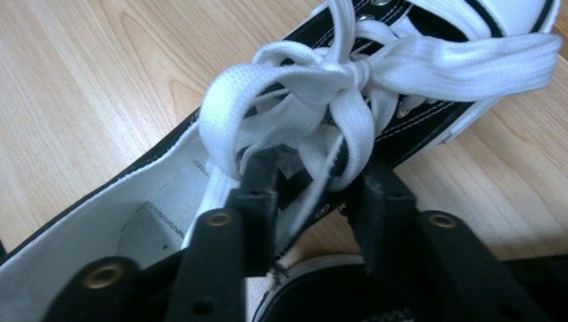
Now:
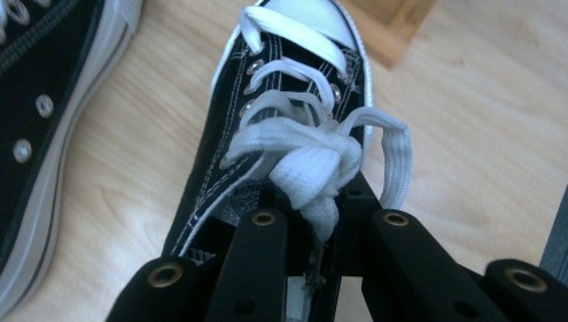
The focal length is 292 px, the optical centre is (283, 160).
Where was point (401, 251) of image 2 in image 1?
on the gripper
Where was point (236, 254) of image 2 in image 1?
on the gripper
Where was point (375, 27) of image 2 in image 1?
out of view
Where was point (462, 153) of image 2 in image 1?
out of view
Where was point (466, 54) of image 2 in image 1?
out of view
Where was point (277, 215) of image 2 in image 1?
on the gripper
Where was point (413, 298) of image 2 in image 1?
on the gripper
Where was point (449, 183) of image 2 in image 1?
out of view
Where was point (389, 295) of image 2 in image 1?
on the gripper
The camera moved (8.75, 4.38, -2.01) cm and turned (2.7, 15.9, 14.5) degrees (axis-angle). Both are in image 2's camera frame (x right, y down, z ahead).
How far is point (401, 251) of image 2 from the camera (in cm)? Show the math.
Match in image 1: it moves with the camera, so can't triangulate
Estimated depth: about 6.1 cm
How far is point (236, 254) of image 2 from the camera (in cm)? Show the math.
Match in image 1: it moves with the camera, so can't triangulate
Estimated depth: about 6.2 cm
